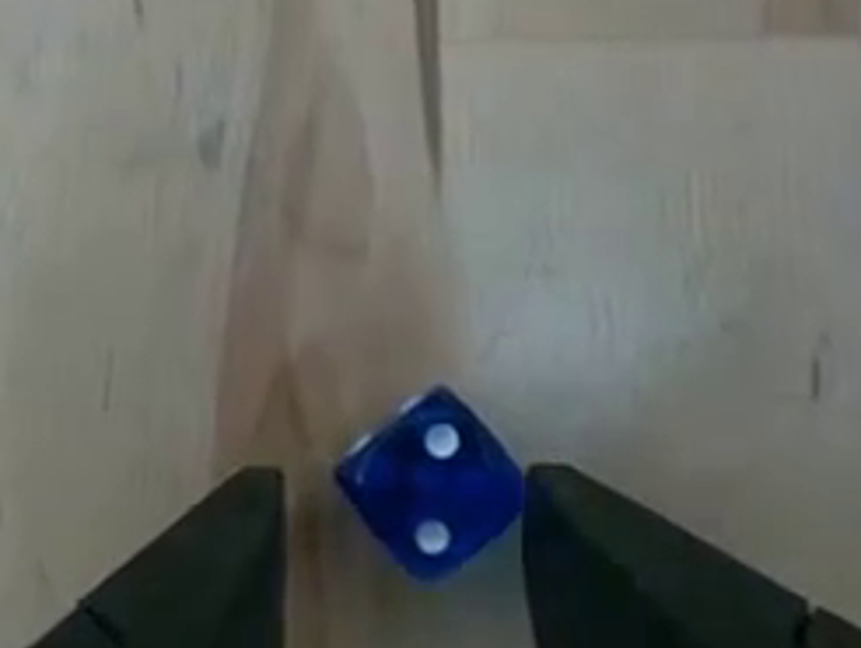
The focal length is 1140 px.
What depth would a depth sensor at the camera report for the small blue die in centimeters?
10.8 centimeters
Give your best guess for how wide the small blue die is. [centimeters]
1.4 centimeters
